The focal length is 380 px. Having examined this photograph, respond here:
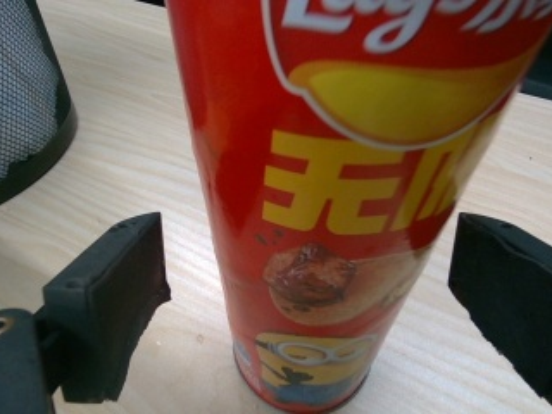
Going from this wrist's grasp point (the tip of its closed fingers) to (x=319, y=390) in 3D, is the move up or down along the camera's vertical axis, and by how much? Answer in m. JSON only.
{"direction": "down", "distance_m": 0.060}

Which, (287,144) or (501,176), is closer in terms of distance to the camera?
(287,144)

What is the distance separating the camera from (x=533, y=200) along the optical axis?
0.26 meters

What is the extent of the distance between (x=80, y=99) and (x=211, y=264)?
0.22m

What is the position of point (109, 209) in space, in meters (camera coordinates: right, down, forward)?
(-0.110, 0.002, 0.246)

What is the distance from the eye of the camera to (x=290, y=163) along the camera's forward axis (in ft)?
0.20

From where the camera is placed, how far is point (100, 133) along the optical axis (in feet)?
0.98

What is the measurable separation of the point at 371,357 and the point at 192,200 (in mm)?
159

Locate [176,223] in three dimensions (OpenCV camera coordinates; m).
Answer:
(-0.064, 0.011, 0.239)

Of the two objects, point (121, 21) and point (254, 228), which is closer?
point (254, 228)

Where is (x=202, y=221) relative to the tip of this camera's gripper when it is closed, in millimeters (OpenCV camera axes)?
(-55, 1, 128)

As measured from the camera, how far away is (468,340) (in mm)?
190

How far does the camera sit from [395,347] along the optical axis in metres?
0.19

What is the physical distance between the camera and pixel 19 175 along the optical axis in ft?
0.82

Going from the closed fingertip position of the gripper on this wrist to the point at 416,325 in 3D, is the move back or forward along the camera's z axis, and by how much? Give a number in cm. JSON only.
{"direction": "forward", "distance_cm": 8.3}

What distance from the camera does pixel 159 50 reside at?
15.64 inches

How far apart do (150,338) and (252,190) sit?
150mm

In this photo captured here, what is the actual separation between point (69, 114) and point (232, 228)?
26.7 cm

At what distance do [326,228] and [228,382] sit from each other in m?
0.13

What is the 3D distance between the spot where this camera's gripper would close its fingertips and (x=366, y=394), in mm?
104

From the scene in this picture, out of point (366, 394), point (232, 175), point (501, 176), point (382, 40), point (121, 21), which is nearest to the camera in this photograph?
point (382, 40)

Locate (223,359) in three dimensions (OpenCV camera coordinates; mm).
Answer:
(-26, 75, 182)

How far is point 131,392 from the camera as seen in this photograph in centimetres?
17.2

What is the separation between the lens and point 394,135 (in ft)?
0.19

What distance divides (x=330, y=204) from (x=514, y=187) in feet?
0.83

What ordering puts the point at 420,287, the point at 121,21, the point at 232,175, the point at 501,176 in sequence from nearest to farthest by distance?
1. the point at 232,175
2. the point at 420,287
3. the point at 501,176
4. the point at 121,21

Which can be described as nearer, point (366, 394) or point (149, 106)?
point (366, 394)
